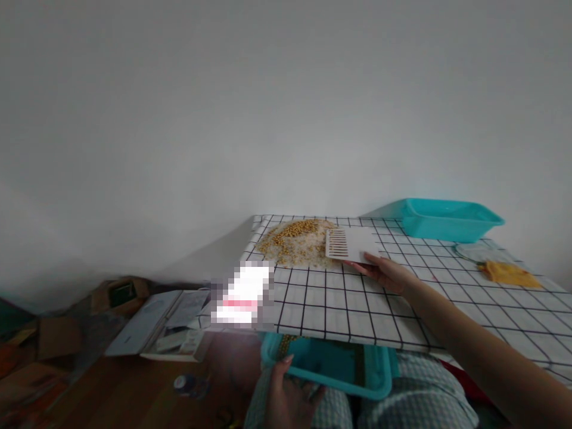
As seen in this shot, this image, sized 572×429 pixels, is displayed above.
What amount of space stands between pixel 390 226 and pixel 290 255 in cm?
35.5

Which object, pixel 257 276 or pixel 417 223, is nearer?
pixel 257 276

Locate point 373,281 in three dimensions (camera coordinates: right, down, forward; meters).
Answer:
(0.179, 0.181, 0.378)

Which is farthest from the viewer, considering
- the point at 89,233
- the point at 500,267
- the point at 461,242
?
the point at 89,233

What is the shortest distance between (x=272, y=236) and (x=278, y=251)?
0.073 m

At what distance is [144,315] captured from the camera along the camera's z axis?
97.8 centimetres

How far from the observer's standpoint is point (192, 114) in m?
0.652

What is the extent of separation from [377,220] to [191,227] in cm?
73.3

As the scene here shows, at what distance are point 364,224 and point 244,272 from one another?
1.368 feet

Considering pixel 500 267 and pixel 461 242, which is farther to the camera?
pixel 461 242

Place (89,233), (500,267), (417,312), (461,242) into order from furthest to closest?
(89,233)
(461,242)
(500,267)
(417,312)

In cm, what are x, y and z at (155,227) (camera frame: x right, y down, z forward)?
(-58.9, 8.2, 86.8)

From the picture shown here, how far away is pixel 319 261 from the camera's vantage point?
43.9 cm

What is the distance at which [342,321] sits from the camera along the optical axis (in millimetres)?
310

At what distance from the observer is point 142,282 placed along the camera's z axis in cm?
114.2

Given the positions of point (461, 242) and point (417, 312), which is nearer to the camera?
point (417, 312)

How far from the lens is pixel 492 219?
1.525 feet

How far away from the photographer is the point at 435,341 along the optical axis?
0.271 metres

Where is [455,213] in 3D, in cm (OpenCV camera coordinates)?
(49.6, -0.1, 54.1)

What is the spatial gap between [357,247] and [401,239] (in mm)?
175

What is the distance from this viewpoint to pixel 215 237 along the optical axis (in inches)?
31.90

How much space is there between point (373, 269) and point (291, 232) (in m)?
0.233

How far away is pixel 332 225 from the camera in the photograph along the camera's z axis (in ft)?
1.924
